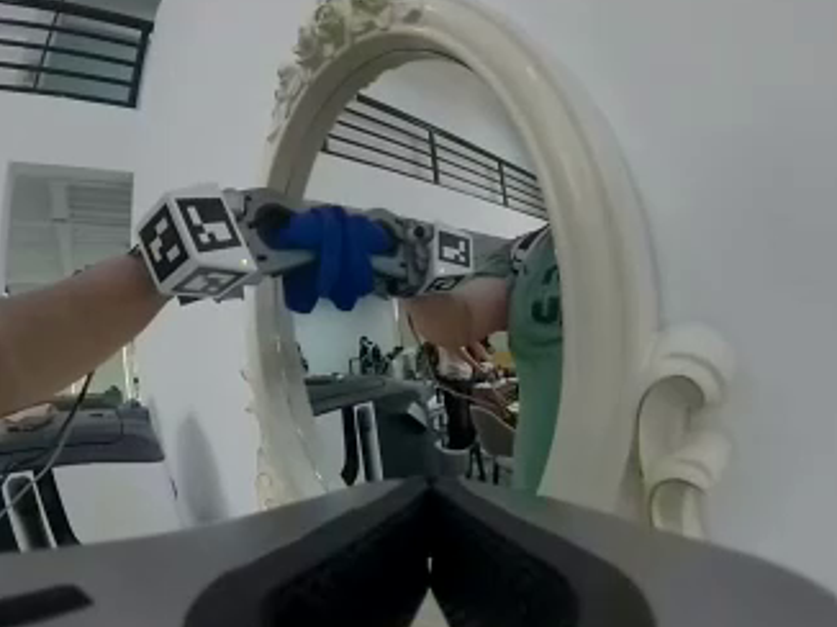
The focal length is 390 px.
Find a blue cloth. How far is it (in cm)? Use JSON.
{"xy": [347, 242], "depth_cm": 42.9}
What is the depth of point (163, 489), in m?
0.72
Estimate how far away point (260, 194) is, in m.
0.40
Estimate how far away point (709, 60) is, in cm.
19.0
